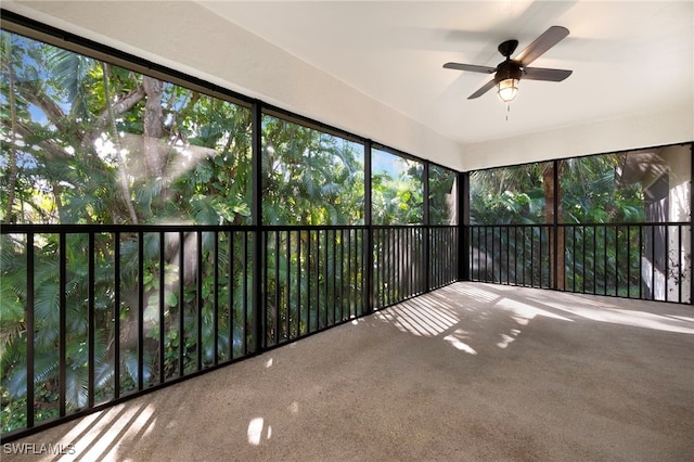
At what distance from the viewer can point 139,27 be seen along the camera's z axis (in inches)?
62.2

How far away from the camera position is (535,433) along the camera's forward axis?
1.27 metres

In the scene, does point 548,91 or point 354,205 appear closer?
point 548,91

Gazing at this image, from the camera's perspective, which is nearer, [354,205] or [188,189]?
[188,189]

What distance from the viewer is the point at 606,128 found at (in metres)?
3.76

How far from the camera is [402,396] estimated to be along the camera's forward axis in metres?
1.56

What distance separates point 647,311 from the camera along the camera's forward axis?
10.3 ft

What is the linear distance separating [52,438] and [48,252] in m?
1.48

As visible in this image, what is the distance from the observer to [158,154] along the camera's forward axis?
2.74 metres

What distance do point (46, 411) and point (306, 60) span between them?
358cm

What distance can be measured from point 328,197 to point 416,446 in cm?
325

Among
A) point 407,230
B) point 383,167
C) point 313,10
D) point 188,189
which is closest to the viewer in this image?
point 313,10

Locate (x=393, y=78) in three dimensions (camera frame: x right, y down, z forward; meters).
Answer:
(0.44, -1.46, 2.74)

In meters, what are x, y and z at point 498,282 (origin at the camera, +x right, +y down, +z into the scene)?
(2.57, 0.87, 4.84)

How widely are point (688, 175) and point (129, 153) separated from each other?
25.1ft

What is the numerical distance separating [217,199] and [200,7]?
166 cm

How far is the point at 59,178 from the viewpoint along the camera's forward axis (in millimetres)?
2221

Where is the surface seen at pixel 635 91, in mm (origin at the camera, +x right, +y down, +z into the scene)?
(3025, -1459, 2988)

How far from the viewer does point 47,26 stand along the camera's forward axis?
140 centimetres

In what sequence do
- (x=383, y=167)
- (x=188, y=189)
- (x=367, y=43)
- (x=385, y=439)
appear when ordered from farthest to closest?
(x=383, y=167)
(x=188, y=189)
(x=367, y=43)
(x=385, y=439)

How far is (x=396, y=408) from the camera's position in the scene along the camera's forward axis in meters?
1.45

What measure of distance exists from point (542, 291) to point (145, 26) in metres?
5.17
